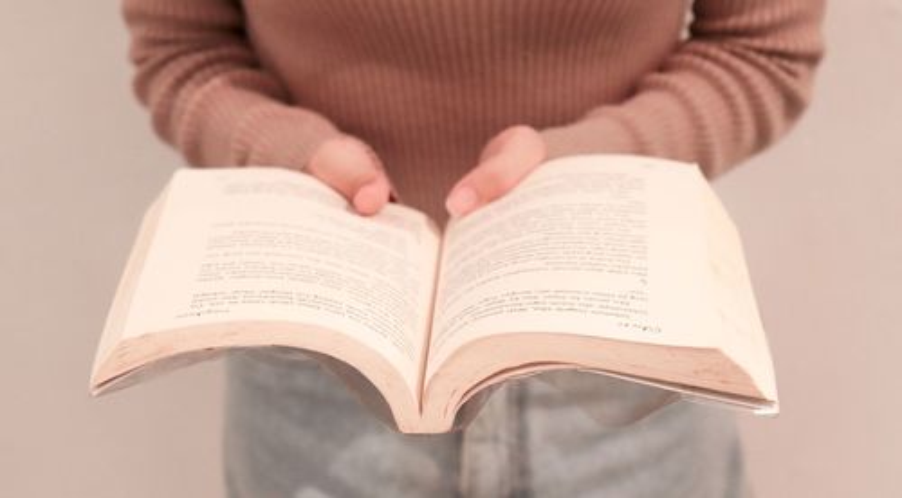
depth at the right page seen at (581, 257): 695 millimeters.
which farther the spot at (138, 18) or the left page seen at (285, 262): The spot at (138, 18).
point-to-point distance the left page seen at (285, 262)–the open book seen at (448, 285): 68 millimeters.
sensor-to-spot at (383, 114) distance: 868 millimeters.
